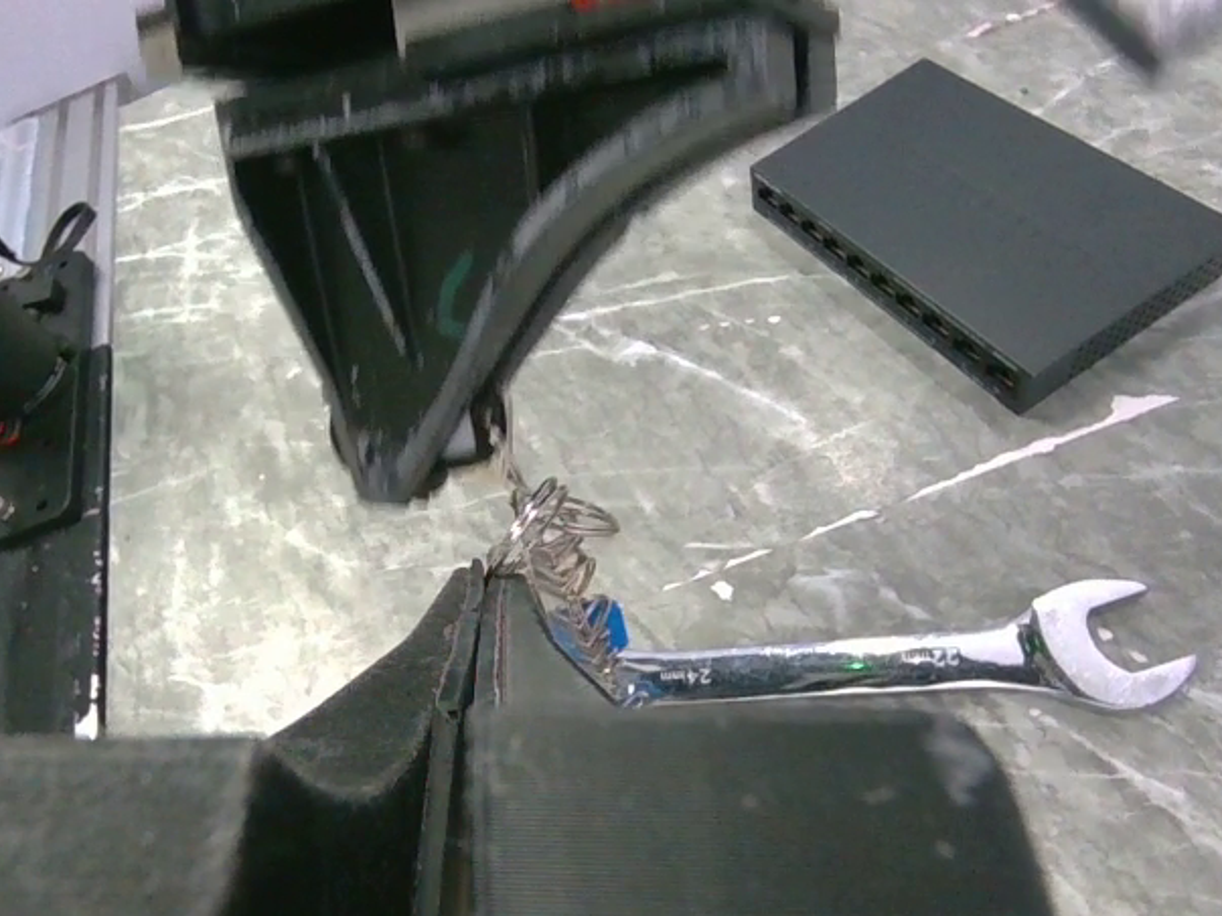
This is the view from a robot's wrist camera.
Check whether the width of the black box at (1002,234) is under 4.9 centimeters. (yes/no)
no

If you measured from the camera, would the black box at (1002,234) or the long silver wrench at (1032,657) be closer?
the long silver wrench

I'm wondering how far the long silver wrench at (1032,657) is from the black box at (1002,234). Use centimetres.
16.7 centimeters

